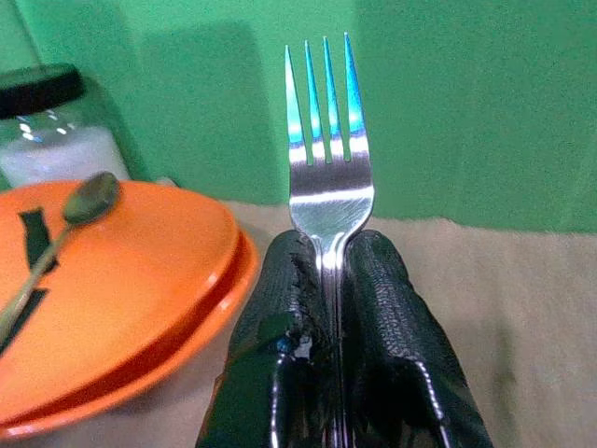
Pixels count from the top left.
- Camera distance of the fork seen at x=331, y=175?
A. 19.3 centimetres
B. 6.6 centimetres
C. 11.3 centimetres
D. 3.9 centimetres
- C
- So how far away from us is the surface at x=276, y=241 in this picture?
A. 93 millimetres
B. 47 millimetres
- A
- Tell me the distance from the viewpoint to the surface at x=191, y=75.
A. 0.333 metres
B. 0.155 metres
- A
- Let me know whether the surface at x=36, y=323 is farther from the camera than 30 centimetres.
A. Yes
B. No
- B
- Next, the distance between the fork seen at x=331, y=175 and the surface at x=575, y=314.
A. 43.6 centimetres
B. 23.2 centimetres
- B
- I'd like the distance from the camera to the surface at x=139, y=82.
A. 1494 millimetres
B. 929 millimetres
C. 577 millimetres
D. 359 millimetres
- D
